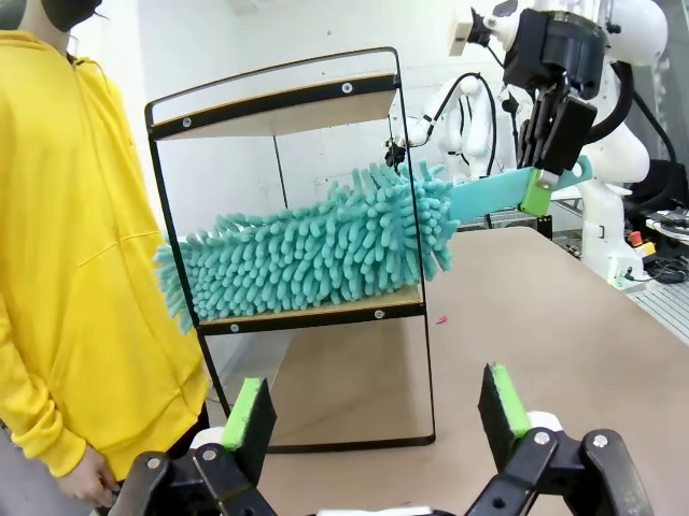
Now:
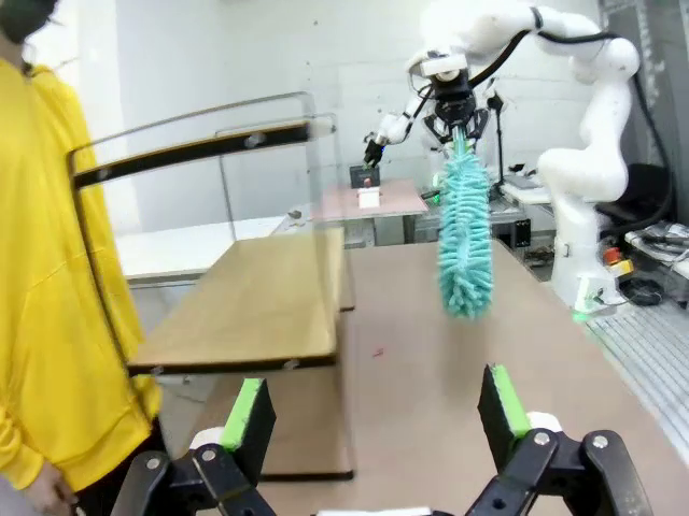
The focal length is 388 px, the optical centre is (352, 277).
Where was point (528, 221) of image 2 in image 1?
[549, 218]
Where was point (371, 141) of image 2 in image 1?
[394, 144]
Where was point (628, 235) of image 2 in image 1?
[648, 221]
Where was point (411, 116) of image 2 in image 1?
[432, 119]
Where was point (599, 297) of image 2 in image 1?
[629, 274]
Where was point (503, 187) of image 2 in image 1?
hidden
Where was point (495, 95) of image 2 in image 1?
[510, 97]
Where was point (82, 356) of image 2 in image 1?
[132, 338]
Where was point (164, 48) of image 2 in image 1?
[181, 60]
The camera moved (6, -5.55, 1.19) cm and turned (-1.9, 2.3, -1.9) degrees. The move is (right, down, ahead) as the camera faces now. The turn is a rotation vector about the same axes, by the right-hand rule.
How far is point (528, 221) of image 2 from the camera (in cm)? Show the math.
Match in image 1: (549, 218)
Lens distortion: too large to triangulate
Depth by eye ~ 192.8 cm
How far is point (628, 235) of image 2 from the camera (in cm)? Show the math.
Match in image 1: (648, 221)
Lens distortion: too large to triangulate
Depth by eye ~ 105.0 cm
